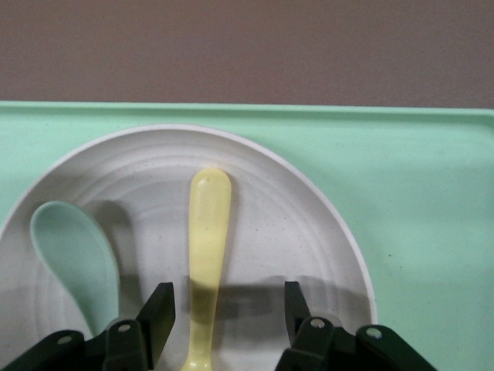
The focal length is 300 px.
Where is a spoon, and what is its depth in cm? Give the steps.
Position in the image: (71, 243)
Edge pixels: (44, 204), (118, 313)
Apparent size = √((118 − 44)² + (313 − 204)²) = 132 px
Physical size ≈ 6.7 cm
Distance from the camera = focal length × physical size ÷ apparent size = 300 × 6.7 ÷ 132 = 15.2 cm
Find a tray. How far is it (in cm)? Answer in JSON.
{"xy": [405, 174], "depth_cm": 15.9}
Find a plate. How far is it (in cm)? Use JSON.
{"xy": [129, 177], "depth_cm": 15.9}
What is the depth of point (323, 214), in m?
0.155
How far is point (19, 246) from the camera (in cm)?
15.1
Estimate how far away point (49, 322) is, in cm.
16.0
